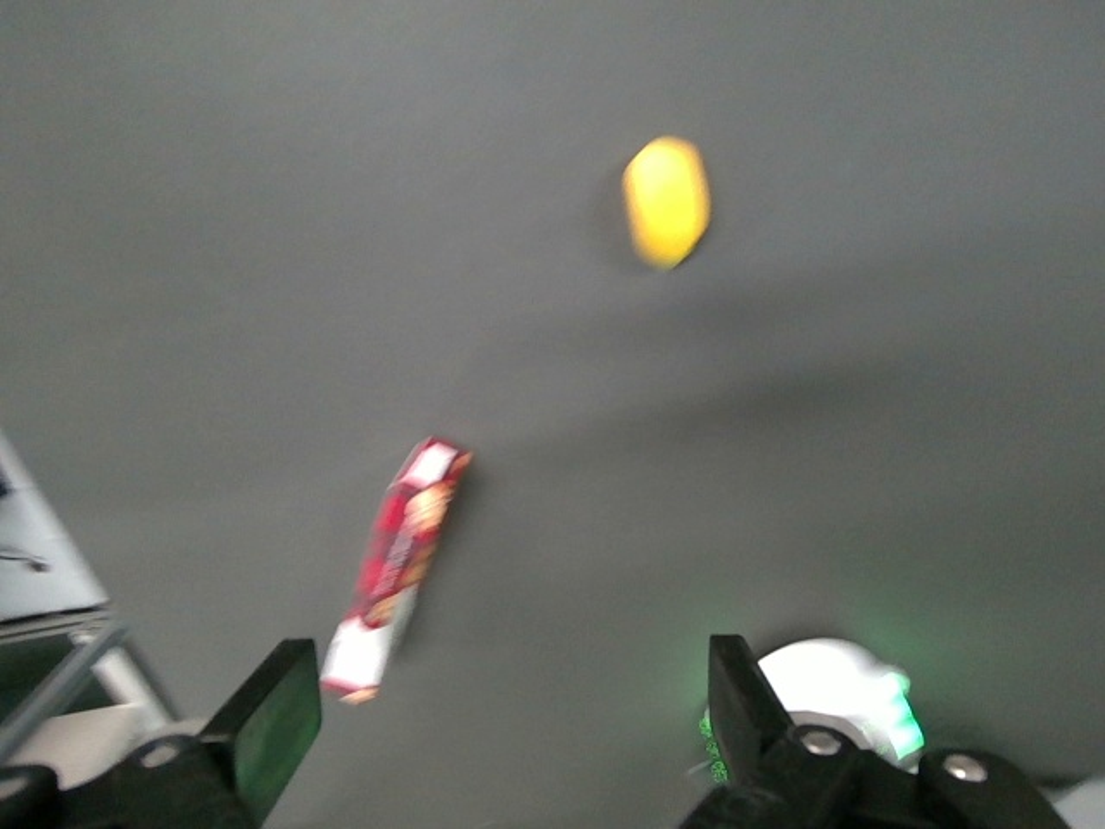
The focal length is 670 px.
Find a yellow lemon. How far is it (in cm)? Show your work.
Location: (665, 204)
Edge pixels: (656, 139), (680, 265)
Apparent span = sqrt((680 - 656)**2 + (265 - 139)**2) = 128 px
Physical span ~ 7.9 cm
Distance from the camera = focal length * physical span / apparent span = 670 * 7.9 / 128 = 41.4 cm
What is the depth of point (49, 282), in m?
0.47
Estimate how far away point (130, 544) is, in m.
0.56
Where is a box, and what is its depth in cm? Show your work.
Location: (397, 562)
Edge pixels: (343, 696), (442, 440)
Apparent span = sqrt((442 - 343)**2 + (696 - 440)**2) = 274 px
Physical span ~ 21.1 cm
Distance from the camera = focal length * physical span / apparent span = 670 * 21.1 / 274 = 51.6 cm
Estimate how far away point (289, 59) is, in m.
0.41
